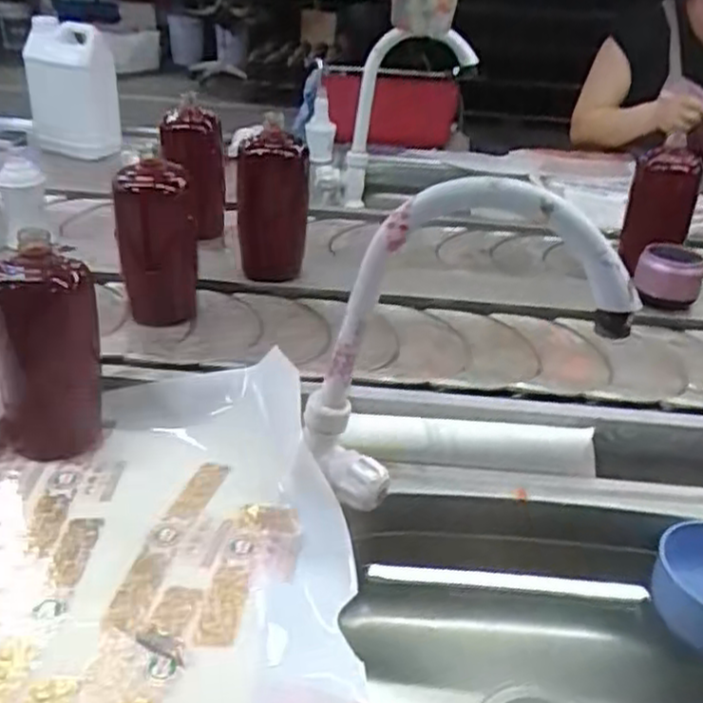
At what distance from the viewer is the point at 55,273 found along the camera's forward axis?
2.017ft

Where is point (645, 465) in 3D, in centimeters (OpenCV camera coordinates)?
(28.6, 11.1, 73.1)

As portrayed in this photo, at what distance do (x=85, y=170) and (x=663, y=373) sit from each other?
4.030 feet

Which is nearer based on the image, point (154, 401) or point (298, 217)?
point (154, 401)

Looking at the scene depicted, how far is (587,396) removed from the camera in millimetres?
751

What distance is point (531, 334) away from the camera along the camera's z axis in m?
0.864

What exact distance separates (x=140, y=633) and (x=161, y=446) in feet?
0.760

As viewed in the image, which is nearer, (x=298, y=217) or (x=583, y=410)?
(x=583, y=410)

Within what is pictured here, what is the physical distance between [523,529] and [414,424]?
0.442ft

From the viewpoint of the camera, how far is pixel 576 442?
0.684 m

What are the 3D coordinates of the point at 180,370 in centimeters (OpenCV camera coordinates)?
(-16.7, 1.9, 73.3)

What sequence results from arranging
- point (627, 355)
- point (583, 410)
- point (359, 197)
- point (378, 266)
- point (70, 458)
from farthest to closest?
1. point (359, 197)
2. point (627, 355)
3. point (583, 410)
4. point (70, 458)
5. point (378, 266)

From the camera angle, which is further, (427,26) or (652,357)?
(427,26)

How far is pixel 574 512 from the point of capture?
665 mm

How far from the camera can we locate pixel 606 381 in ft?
2.610

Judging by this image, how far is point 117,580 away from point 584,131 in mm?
1657

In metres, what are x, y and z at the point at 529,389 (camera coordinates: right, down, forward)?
(0.178, 0.038, 0.752)

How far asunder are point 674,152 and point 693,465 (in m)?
0.479

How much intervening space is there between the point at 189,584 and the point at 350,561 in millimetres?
114

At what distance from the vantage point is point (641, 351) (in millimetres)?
849

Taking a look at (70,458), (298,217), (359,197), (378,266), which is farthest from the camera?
(359,197)

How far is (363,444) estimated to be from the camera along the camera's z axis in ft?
2.204

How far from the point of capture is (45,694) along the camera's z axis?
0.439 metres
